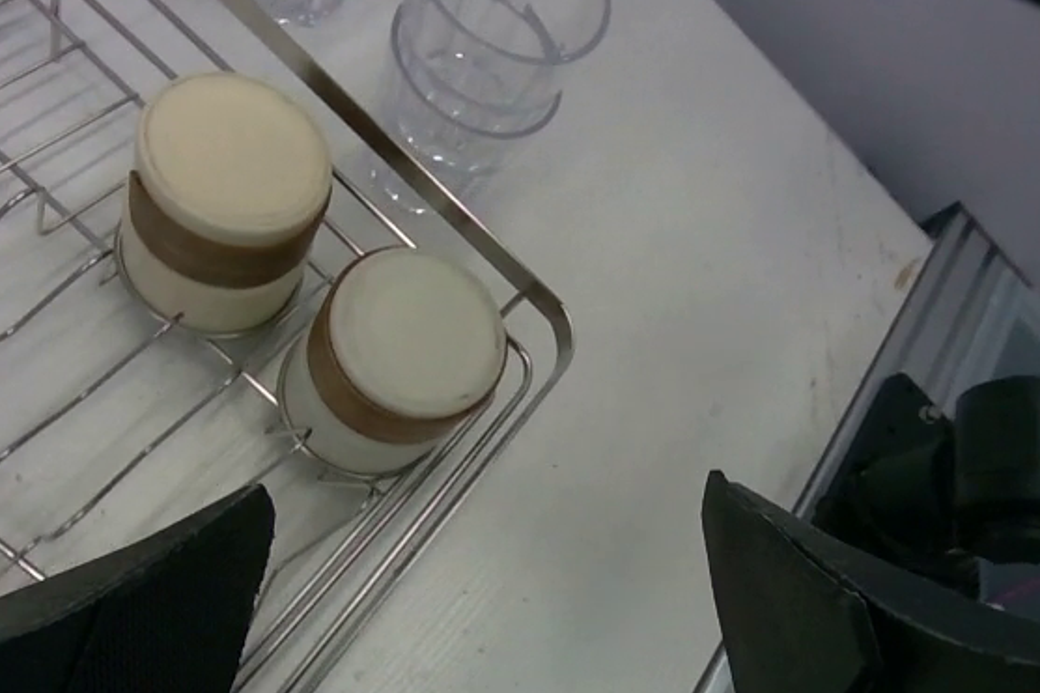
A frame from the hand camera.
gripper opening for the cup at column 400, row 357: 6 cm
